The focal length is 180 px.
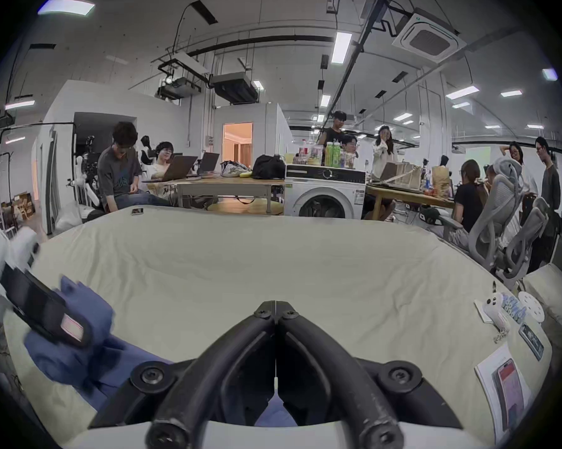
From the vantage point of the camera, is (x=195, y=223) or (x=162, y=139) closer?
(x=195, y=223)

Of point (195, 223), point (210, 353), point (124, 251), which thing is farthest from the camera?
point (195, 223)

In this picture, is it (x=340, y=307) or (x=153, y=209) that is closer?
(x=340, y=307)

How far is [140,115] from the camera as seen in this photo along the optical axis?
3.177 m

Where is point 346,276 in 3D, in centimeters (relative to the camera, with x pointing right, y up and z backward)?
(16.6, -13.0, -42.2)

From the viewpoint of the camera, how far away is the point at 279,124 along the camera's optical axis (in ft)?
19.353

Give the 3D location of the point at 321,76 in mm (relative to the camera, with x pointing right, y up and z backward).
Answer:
(1748, 6117, -5656)

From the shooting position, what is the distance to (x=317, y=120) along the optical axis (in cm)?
710.7

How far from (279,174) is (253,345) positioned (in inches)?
47.44

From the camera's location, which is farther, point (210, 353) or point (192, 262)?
point (192, 262)

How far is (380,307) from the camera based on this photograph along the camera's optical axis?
1.013ft

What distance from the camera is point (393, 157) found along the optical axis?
7.118 ft

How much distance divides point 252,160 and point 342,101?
5163 millimetres

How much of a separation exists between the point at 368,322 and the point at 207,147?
654.5cm

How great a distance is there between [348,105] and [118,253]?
9.178 meters

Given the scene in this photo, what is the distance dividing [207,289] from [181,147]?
20.543 ft

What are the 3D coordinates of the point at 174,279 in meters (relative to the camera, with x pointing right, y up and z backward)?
(-0.248, -0.128, -0.359)

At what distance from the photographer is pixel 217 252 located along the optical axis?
0.509m

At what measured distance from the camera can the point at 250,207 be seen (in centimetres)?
157.8

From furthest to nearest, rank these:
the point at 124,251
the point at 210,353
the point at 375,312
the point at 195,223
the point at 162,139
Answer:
the point at 162,139
the point at 195,223
the point at 124,251
the point at 375,312
the point at 210,353

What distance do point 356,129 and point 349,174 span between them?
26.272ft

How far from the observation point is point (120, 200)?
3.422 ft

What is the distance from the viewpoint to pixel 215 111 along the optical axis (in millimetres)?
5323
